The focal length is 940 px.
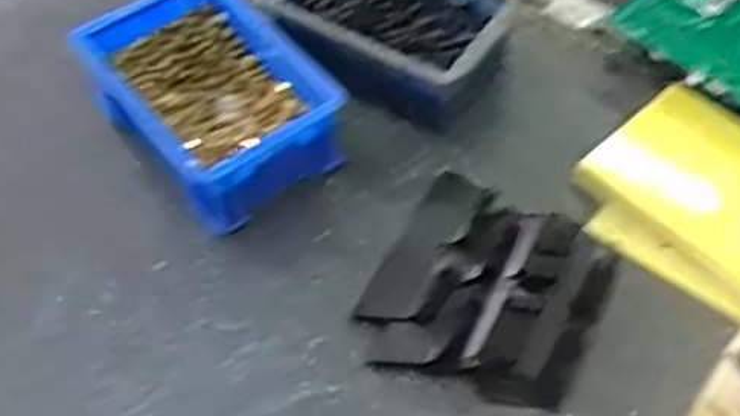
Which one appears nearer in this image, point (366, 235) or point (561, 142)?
point (366, 235)

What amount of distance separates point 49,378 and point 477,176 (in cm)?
27.4

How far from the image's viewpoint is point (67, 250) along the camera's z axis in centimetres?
56.1

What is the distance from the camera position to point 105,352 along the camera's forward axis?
52.3 centimetres

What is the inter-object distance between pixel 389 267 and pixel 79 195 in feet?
0.627

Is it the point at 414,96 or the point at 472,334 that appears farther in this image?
the point at 414,96

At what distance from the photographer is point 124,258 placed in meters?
0.555

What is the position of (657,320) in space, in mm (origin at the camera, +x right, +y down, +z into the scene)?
(158, 62, 506)

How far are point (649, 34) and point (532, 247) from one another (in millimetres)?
183

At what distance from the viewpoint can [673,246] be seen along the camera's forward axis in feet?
1.760

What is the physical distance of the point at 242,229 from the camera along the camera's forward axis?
55.8 centimetres

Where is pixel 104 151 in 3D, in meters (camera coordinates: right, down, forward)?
(-0.161, -0.034, 0.595)

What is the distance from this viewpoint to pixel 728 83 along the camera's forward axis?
575 mm

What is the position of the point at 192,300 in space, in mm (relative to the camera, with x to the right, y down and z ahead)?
(-99, 52, 536)

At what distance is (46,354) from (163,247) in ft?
0.281

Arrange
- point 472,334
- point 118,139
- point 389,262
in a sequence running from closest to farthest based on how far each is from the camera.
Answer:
point 472,334 < point 389,262 < point 118,139

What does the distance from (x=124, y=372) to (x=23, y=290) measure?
84mm

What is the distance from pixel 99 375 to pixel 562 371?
0.807ft

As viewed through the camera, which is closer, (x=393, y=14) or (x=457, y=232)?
(x=457, y=232)

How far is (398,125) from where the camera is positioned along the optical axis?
0.595 metres

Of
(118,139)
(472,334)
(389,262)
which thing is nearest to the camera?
(472,334)

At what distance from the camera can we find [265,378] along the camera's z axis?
19.83 inches

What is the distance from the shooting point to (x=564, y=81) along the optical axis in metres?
0.649
